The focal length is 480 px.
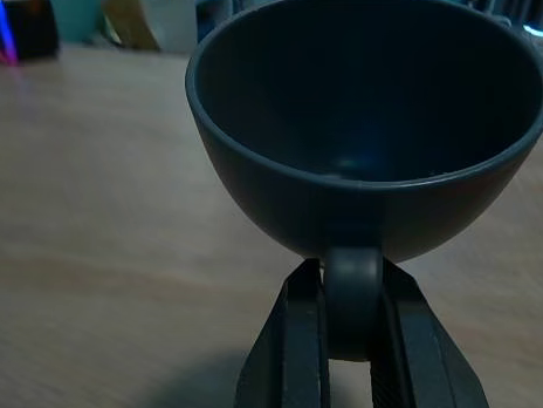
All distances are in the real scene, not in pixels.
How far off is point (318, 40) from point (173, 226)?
0.533ft

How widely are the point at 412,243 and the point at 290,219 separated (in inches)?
1.05

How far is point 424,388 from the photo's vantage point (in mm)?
68

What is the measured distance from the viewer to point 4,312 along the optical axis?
22.0 centimetres

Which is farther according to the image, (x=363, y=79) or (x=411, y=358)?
(x=363, y=79)

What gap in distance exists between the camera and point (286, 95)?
156mm

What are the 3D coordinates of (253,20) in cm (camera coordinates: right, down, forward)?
(-0.5, -5.2, 13.6)

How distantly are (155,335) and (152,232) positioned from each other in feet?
0.26

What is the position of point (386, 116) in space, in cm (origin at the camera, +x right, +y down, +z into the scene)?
(3.9, -3.0, 16.2)

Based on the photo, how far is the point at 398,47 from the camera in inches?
5.85

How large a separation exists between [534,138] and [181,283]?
0.18 metres

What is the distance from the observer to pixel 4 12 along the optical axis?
0.53 m

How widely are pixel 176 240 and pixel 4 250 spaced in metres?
0.09

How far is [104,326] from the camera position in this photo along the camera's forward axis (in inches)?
8.45

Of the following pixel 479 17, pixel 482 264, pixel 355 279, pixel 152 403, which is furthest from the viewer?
pixel 482 264

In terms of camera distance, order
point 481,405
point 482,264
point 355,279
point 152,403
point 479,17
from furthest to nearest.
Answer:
point 482,264 → point 152,403 → point 479,17 → point 355,279 → point 481,405

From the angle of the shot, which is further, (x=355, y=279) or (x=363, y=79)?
(x=363, y=79)

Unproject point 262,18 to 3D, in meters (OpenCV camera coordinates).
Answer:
(-0.002, -0.053, 0.138)

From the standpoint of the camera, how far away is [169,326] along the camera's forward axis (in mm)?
215

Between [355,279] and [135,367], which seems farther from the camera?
[135,367]

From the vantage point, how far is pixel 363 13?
145mm

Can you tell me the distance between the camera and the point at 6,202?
0.979 feet

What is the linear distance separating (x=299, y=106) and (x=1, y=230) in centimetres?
20.2
